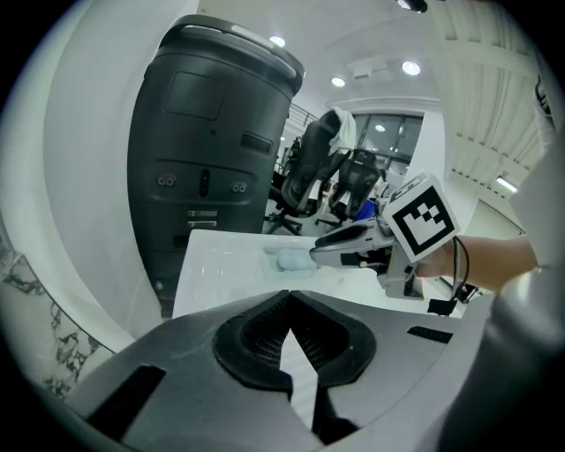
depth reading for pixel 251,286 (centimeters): 20
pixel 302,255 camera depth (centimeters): 28
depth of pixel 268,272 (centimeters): 23
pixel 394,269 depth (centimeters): 13
